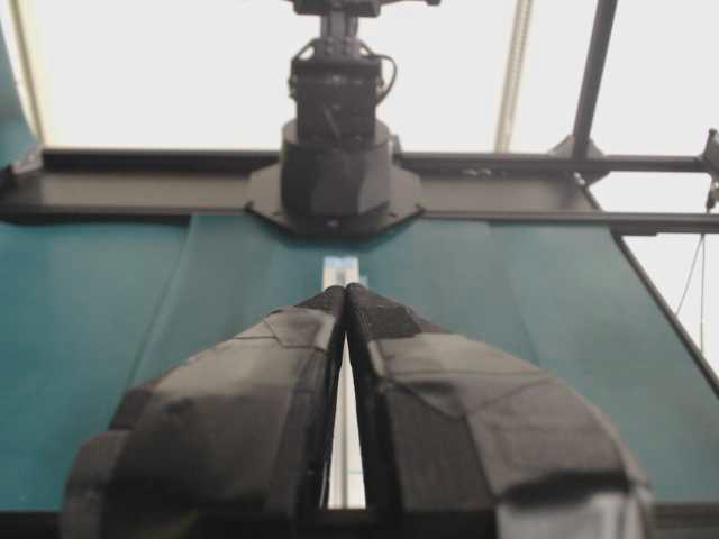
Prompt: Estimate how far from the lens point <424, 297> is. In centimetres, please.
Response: 67 cm

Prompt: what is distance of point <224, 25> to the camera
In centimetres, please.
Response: 114 cm

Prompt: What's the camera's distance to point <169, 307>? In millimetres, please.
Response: 646 mm

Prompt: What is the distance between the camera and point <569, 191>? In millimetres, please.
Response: 897 mm

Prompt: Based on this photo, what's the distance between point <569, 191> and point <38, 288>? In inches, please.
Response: 25 in

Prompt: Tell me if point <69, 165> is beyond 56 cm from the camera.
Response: yes

